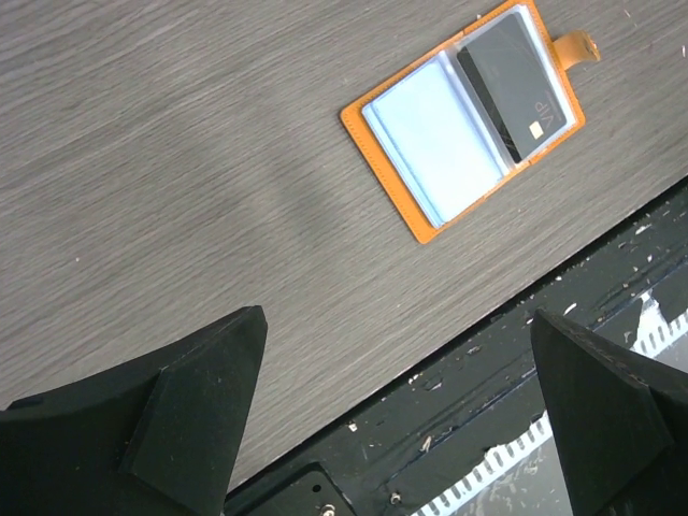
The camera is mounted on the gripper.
Operator: In a sideways sweep starting at the far right edge of the camera view, does the gripper line up with the black card located at (498, 58) after or before its current spot?
Robot: before
Operator: If the camera rolled a half turn around its lens axis, which side of the image would the black card located at (498, 58) be on, left or right?
Robot: left
